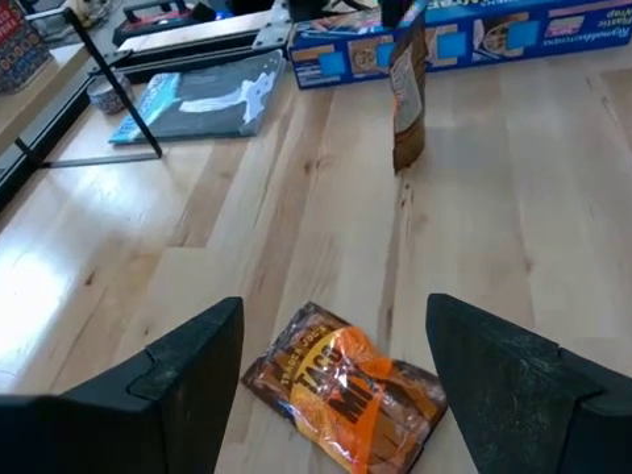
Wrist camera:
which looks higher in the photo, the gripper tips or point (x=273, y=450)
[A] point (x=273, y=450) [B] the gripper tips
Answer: B
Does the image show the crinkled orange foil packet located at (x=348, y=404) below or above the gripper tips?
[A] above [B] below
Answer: B
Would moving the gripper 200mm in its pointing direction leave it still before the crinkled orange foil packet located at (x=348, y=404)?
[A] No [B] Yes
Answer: A
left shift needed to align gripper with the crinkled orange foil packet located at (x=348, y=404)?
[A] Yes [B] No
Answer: B
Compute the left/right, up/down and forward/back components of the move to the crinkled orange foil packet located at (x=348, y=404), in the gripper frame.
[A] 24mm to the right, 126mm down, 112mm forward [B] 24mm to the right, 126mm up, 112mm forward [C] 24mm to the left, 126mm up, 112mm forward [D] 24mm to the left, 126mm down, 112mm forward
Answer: A
